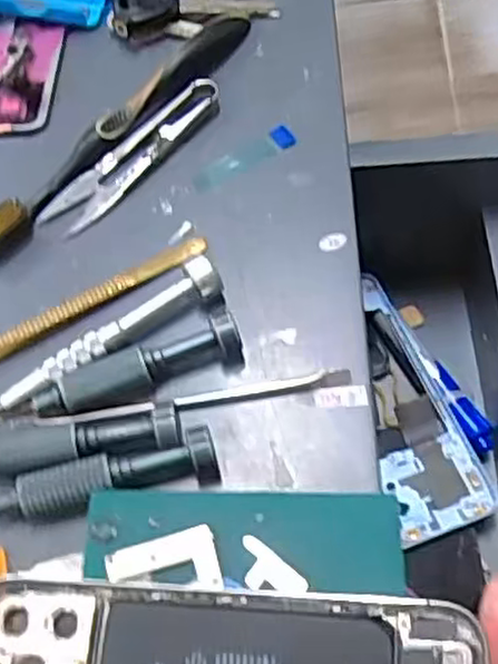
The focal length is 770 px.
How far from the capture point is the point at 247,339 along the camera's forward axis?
0.316 meters

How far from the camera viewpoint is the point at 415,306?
49.7 centimetres

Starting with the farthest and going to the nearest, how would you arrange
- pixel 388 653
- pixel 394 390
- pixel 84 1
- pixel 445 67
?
pixel 445 67, pixel 394 390, pixel 84 1, pixel 388 653

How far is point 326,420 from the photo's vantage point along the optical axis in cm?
29.8

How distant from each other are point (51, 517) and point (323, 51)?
0.257m

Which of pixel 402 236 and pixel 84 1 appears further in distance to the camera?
pixel 402 236

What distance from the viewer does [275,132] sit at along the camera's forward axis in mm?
367

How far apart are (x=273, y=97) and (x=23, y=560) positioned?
0.240 m

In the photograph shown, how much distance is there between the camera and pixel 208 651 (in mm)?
233

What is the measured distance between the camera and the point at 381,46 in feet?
4.604

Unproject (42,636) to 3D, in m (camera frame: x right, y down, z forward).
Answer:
(-0.067, 0.099, 0.248)

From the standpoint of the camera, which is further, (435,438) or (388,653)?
(435,438)

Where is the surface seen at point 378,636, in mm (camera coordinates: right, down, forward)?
(38, 90, 229)

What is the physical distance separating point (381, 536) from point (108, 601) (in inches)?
3.59

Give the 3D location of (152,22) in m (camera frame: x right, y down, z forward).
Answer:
(-0.050, -0.160, 0.401)

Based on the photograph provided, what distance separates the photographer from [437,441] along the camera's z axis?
0.442 metres

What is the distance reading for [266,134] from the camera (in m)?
0.369

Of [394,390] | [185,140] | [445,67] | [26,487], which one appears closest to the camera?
[26,487]

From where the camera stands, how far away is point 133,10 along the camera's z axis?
398 millimetres

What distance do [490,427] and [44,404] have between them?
261mm

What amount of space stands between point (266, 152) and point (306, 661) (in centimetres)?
22.8

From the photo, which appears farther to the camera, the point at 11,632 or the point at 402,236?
the point at 402,236

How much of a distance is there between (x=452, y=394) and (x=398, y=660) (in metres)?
0.250
